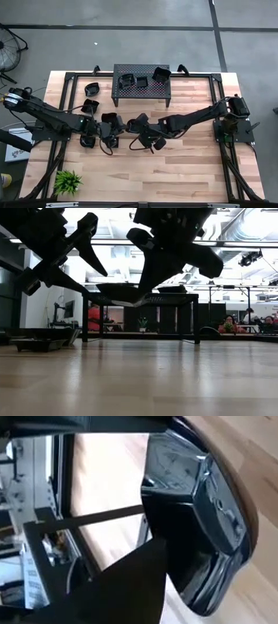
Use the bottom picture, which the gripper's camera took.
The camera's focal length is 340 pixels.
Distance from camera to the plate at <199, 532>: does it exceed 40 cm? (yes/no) no
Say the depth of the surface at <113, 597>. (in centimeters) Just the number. 6.9
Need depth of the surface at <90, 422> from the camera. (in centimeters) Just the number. 15.6
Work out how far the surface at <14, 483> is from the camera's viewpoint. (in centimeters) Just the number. 514.0
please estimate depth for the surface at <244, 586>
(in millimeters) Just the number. 281
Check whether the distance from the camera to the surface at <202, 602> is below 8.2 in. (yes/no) yes
